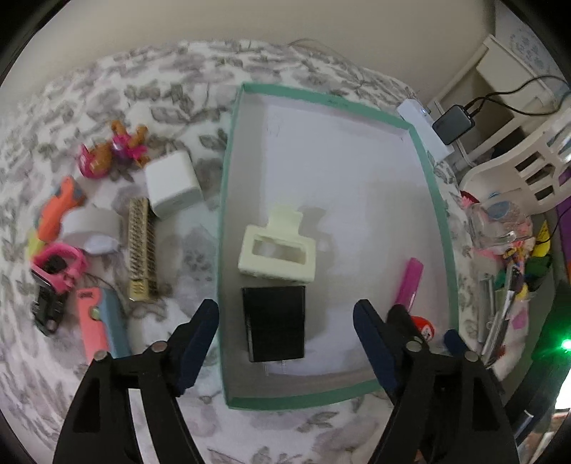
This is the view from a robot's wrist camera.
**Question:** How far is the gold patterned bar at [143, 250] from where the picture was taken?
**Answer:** Around 138 mm.

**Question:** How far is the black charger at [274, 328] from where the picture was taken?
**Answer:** Around 134 mm.

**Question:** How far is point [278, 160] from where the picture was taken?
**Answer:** Around 201 mm.

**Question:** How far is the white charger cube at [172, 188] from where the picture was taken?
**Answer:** Around 148 mm.

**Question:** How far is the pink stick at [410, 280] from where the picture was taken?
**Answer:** Around 189 mm.

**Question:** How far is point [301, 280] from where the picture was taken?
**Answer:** Around 145 mm.

